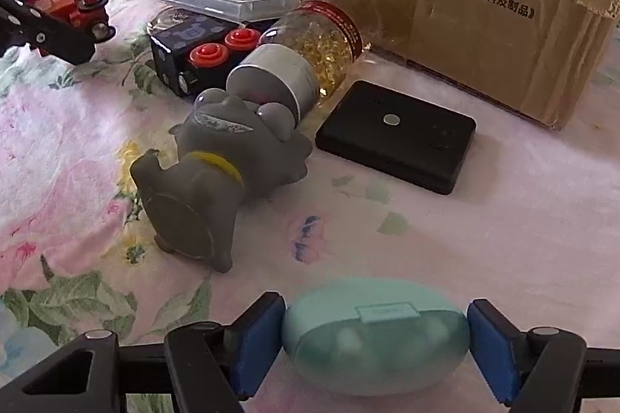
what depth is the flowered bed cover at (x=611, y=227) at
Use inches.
around 8.5 in
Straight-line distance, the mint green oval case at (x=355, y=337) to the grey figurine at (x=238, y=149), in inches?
around 3.7 in
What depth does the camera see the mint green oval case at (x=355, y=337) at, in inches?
around 4.4 in
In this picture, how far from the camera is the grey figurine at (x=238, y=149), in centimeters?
around 17.6 cm
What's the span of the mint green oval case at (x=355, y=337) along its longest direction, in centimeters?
around 4.6 cm
